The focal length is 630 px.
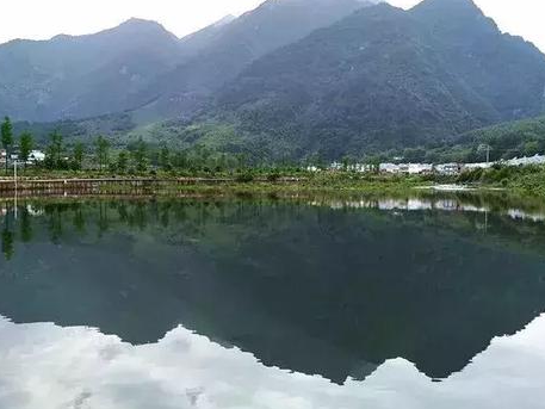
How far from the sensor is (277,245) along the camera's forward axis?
1143 inches

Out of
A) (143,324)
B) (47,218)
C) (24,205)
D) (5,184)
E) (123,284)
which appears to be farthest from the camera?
(5,184)

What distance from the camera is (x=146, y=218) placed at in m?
42.7

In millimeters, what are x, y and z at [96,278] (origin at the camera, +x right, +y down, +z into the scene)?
(-5486, 2302, 19897)

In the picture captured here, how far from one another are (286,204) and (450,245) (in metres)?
34.2

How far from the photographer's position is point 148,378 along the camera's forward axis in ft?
35.0

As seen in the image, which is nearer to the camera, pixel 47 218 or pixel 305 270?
pixel 305 270

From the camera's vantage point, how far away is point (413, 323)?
47.0 ft

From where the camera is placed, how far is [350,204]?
6467 centimetres

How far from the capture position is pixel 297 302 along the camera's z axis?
16449 mm

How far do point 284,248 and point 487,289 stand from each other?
35.3ft

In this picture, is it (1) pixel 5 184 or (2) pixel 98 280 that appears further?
(1) pixel 5 184

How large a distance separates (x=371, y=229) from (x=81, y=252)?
57.1ft

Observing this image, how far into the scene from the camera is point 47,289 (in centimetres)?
1806

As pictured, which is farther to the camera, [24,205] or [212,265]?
[24,205]

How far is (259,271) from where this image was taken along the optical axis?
2153 centimetres

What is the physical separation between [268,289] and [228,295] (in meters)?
1.37

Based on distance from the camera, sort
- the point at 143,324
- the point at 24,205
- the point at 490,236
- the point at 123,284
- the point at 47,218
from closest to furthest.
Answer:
1. the point at 143,324
2. the point at 123,284
3. the point at 490,236
4. the point at 47,218
5. the point at 24,205

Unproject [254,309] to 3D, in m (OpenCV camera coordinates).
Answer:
(-0.44, 2.61, 15.76)

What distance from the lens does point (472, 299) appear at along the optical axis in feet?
56.1

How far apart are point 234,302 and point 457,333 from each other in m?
5.79

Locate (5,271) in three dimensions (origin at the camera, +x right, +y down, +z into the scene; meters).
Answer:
(-8.71, 2.18, 20.96)

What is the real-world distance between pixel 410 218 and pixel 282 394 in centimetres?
3667
